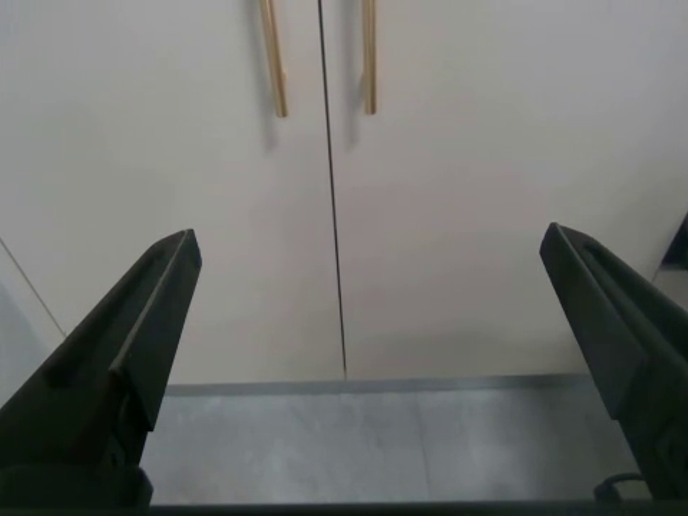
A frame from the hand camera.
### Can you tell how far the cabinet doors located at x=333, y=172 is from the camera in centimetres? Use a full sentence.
The estimated depth of the cabinet doors located at x=333, y=172 from the camera is 44.2 centimeters.

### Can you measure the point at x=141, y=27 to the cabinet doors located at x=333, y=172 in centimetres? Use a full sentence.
A straight line from the point at x=141, y=27 to the cabinet doors located at x=333, y=172 would be 19.3 centimeters long.

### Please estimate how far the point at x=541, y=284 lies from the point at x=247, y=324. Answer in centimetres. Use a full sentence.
Measured in 3D, the distance from the point at x=541, y=284 to the point at x=247, y=324 is 35.9 centimeters.

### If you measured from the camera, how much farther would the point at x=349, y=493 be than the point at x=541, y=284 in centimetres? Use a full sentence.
The depth gap between the point at x=541, y=284 and the farther point at x=349, y=493 is 11.5 centimeters.

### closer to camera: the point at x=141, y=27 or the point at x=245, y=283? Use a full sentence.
Between the point at x=141, y=27 and the point at x=245, y=283, the lens is nearest to the point at x=141, y=27.

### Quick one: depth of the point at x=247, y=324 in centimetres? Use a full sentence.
Along the camera's viewing axis, the point at x=247, y=324 is 58.8 centimeters out.

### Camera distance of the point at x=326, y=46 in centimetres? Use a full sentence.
The point at x=326, y=46 has a depth from the camera of 36.6 centimeters.

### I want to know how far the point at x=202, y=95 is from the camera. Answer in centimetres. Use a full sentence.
The camera depth at the point at x=202, y=95 is 38.9 centimeters.

